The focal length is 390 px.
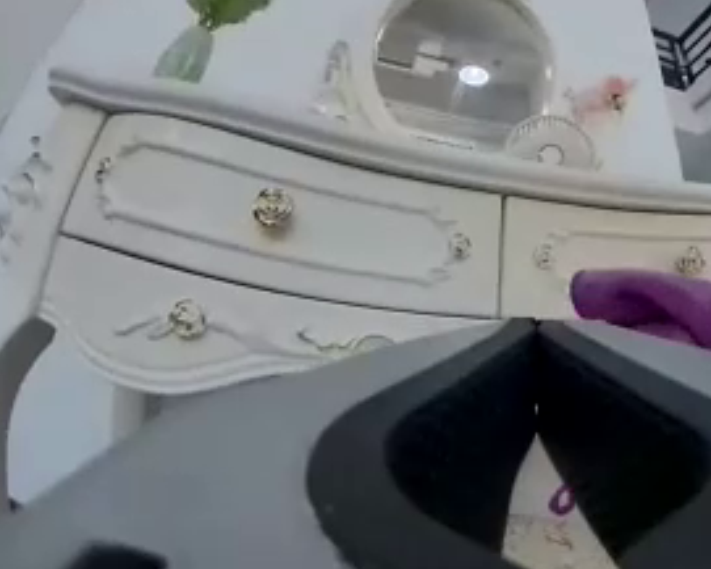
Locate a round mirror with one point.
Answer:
(460, 56)

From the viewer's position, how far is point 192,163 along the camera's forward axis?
34.7 cm

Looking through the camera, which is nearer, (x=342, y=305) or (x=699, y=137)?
(x=342, y=305)

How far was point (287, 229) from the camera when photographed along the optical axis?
0.353m

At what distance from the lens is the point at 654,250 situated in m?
0.337

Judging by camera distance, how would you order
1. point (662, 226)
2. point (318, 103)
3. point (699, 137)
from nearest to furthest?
point (662, 226)
point (318, 103)
point (699, 137)

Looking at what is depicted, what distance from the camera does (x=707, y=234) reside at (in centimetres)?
32.2

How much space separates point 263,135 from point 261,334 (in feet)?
0.537

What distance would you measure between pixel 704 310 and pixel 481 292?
0.225m

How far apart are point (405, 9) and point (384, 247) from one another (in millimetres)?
817

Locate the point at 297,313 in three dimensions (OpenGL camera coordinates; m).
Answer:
(-0.045, -0.023, -0.347)

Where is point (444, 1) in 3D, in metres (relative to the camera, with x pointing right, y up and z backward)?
(0.184, 0.738, -0.865)

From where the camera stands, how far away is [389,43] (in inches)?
33.04

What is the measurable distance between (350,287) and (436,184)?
122 mm

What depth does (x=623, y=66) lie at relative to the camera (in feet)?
2.661

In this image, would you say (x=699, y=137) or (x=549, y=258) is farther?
(x=699, y=137)

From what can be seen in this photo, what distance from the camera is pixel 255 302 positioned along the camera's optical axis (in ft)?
1.132

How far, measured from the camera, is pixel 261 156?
0.354 meters
